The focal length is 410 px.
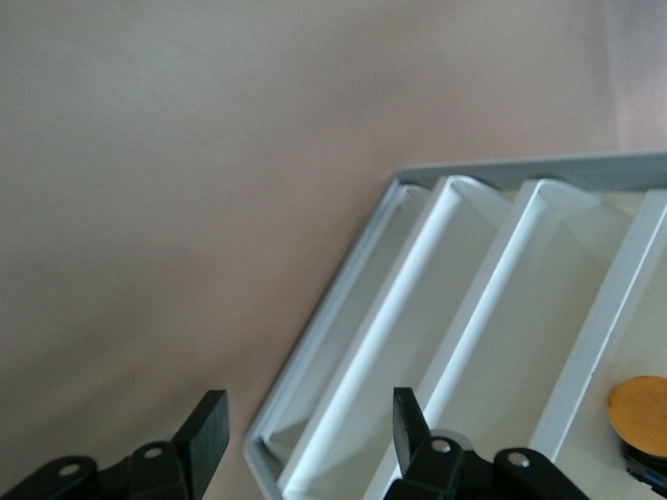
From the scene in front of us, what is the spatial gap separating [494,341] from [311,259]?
0.169 m

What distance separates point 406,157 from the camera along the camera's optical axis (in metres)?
0.388

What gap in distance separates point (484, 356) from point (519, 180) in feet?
0.398

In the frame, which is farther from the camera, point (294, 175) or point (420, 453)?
point (294, 175)

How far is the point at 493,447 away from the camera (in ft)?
0.744

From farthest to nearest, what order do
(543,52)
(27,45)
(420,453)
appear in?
(543,52) > (27,45) > (420,453)

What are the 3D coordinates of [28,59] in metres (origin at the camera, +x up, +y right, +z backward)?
(0.116, -0.183, -0.238)

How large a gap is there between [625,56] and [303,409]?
2.012 feet

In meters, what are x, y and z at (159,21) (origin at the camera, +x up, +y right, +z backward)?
(0.156, -0.118, -0.268)

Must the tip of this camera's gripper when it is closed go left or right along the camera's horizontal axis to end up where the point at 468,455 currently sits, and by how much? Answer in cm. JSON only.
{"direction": "right", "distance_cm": 4.8}

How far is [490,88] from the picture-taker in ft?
1.402

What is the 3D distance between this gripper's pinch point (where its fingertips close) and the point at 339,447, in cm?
13.5

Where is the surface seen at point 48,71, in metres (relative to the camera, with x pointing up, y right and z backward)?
(0.112, -0.175, -0.244)

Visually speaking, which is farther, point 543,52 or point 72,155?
point 543,52

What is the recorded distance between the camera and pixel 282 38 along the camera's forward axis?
12.22 inches

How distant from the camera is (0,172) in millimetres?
241

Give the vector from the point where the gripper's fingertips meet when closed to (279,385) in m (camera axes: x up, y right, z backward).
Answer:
(-0.051, -0.039, -0.184)

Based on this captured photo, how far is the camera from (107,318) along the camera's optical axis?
282mm

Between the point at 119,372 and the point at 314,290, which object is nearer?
the point at 119,372

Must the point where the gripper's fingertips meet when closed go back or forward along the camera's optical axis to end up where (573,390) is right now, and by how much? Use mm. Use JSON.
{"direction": "forward", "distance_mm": 21}

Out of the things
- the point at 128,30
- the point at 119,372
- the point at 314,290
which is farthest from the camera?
the point at 314,290

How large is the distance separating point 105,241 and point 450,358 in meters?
0.239

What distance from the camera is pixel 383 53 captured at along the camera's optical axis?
1.169 ft

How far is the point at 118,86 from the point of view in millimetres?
262

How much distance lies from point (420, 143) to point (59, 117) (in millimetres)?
293

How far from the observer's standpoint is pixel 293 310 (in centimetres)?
35.6

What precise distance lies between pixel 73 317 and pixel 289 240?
16.5cm
